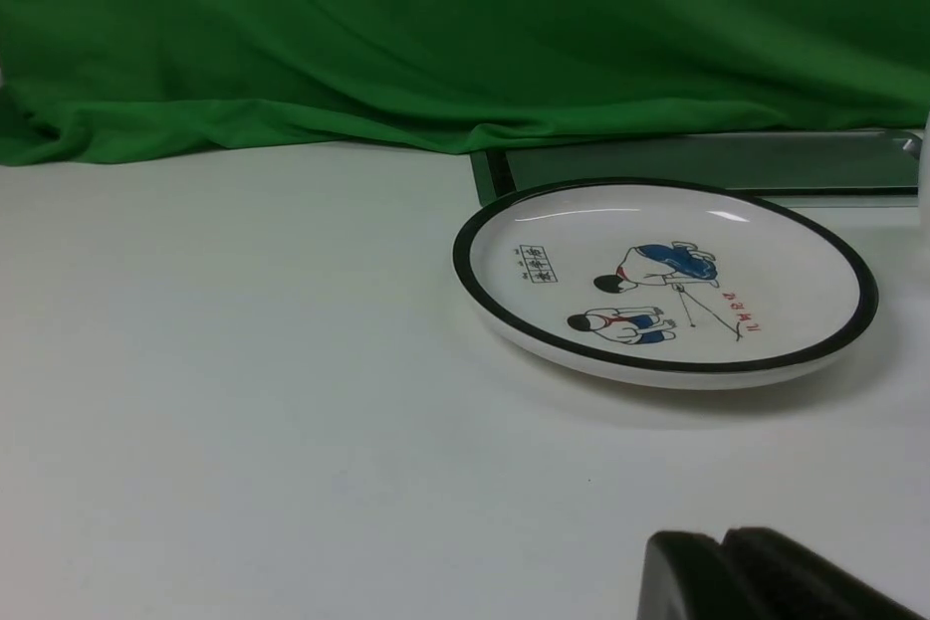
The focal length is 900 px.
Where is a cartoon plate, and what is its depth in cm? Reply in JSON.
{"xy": [666, 285], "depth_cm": 43.6}
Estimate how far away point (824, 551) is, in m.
0.30
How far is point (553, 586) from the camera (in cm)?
29.2
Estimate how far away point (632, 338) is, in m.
0.40
